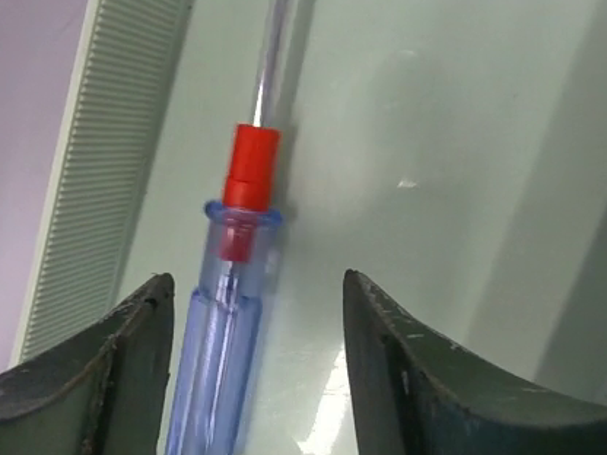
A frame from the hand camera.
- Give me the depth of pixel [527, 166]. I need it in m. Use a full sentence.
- From the viewpoint of this photo, pixel [527, 166] is 0.156m away.
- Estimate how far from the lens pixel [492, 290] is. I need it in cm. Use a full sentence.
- Pixel [492, 290] has a depth from the camera of 16.2cm.
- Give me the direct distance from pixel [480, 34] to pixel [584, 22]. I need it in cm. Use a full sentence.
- The straight-line distance between pixel [480, 34] and pixel [584, 22] is 2.5cm.
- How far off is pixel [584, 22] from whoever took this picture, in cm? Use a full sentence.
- Pixel [584, 22] appears at a camera distance of 14.7cm.
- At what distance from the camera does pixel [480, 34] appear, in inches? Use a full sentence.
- From where the picture was taken, pixel [480, 34] is about 6.1in away.
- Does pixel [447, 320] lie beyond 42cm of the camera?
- no
